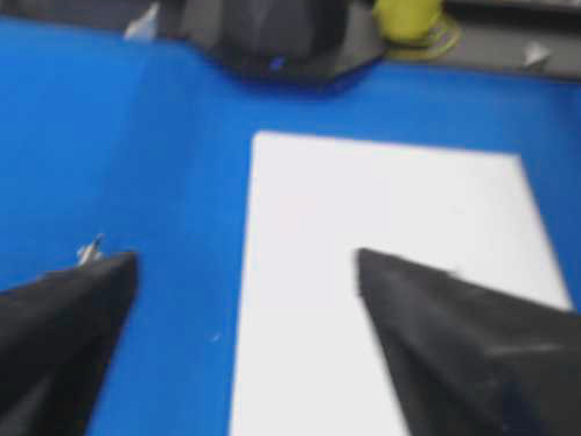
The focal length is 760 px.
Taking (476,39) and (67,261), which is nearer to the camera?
(67,261)

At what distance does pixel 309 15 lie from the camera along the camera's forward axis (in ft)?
2.331

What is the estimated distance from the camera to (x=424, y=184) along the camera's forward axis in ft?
2.073

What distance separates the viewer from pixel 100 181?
0.595m

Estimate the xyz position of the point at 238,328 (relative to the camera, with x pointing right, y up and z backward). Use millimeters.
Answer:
(-34, -72, -491)

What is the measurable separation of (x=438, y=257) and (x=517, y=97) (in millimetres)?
274

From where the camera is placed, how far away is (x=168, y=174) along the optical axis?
61.1 cm

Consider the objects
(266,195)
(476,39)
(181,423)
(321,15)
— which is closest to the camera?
(181,423)

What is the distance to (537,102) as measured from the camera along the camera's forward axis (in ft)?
2.486

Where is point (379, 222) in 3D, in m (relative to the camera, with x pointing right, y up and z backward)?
(0.069, -0.003, -0.588)

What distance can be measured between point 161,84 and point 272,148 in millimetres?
142

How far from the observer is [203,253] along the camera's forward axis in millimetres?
543

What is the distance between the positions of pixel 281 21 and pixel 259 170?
17.0 cm

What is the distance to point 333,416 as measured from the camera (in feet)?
1.459

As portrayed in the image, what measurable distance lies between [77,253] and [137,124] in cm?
17.0

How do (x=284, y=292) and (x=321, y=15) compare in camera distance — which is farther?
(x=321, y=15)

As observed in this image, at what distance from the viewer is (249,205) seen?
1.927 feet

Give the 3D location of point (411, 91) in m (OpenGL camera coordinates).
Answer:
(0.118, 0.124, -0.751)

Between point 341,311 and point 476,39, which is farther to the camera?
point 476,39

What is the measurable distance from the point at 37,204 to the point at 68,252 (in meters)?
0.060

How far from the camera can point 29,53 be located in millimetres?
738

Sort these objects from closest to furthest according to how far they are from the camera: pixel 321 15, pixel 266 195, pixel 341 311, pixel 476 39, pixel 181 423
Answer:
1. pixel 181 423
2. pixel 341 311
3. pixel 266 195
4. pixel 321 15
5. pixel 476 39

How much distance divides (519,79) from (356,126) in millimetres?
209
